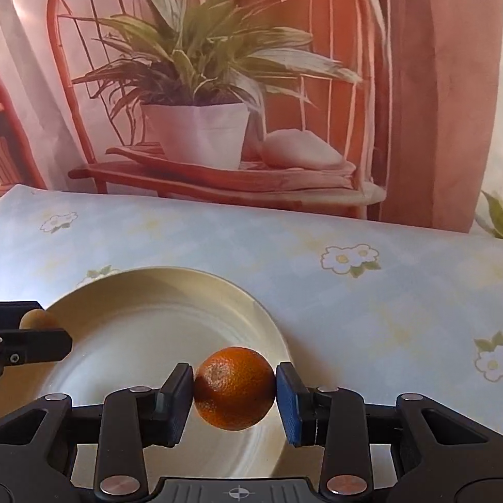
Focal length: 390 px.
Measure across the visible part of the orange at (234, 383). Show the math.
Actual size: about 3.0 cm
Endpoints: (234, 347), (234, 430)
Apparent size = 430 - 347 = 83 px
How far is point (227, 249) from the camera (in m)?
0.320
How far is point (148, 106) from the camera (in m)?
0.427
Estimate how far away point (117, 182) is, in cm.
55.5
